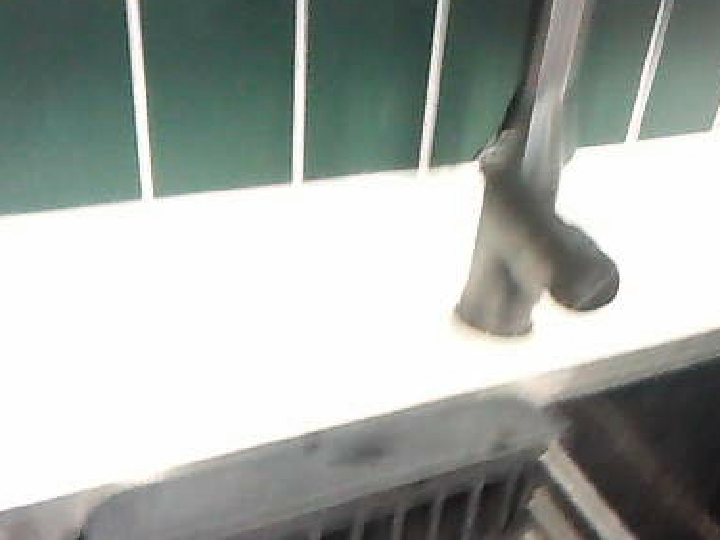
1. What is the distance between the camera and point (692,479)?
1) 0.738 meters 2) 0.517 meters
2)
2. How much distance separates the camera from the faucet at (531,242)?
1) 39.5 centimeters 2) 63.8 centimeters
1)
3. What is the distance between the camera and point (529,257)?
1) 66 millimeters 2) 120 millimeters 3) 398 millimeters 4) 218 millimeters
3)
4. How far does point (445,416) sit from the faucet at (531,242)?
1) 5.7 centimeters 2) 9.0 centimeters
2)
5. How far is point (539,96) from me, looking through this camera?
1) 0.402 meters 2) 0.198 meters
1)
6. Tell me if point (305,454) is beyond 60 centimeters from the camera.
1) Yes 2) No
2)
